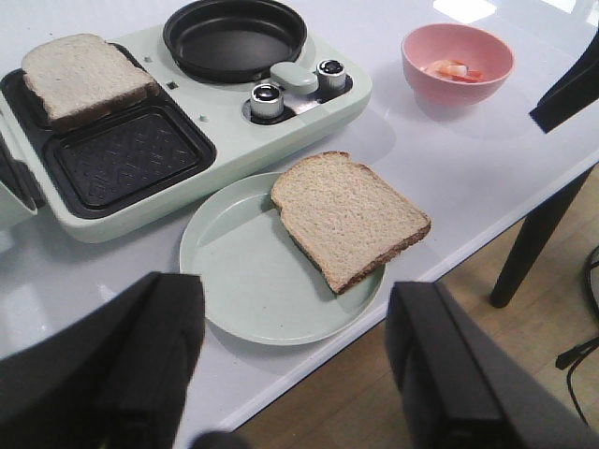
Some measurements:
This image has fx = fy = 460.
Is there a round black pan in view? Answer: Yes, there is.
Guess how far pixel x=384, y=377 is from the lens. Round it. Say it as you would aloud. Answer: forty-five inches
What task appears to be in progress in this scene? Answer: Preparing food with sliced bread.
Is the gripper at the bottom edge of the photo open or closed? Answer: The gripper is open, with a clear gap between its two dark fingers.
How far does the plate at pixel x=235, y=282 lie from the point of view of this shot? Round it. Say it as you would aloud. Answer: sixteen inches
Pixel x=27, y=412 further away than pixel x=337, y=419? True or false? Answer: false
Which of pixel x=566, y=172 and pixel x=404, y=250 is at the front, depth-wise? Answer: pixel x=404, y=250
